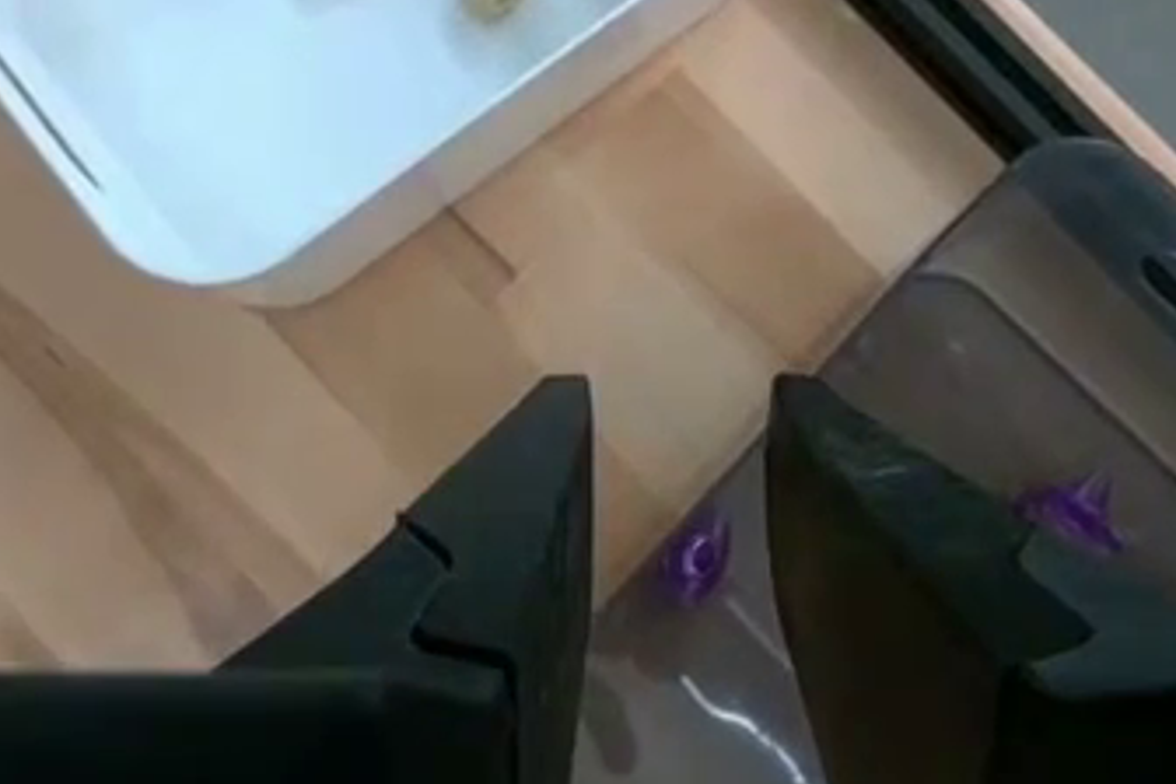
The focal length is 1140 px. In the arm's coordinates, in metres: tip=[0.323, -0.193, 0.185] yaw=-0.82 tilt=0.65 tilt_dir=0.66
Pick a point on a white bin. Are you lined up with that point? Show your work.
White bin: at (264, 103)
Where the gripper would land, going straight down: (588, 526)
Offset right in the picture: about -0.088 m
Offset up in the picture: about 0.108 m
Picture right, in the arm's axes = (cos(yaw), sin(yaw)) = (cos(-0.82), sin(-0.82)) = (0.682, -0.731)
Picture up, in the arm's axes = (-sin(yaw), cos(yaw)) = (0.731, 0.682)
Move = offset right * picture right + offset up * picture up = -0.088 * (0.682, -0.731) + 0.108 * (0.731, 0.682) = (0.019, 0.138) m
Goal = tip + move = (0.323, -0.193) + (0.019, 0.138) = (0.342, -0.055) m
Distance to move = sqrt(0.019^2 + 0.138^2) = 0.139 m
Lined up (within 0.02 m)? 0.139 >= 0.02, so no
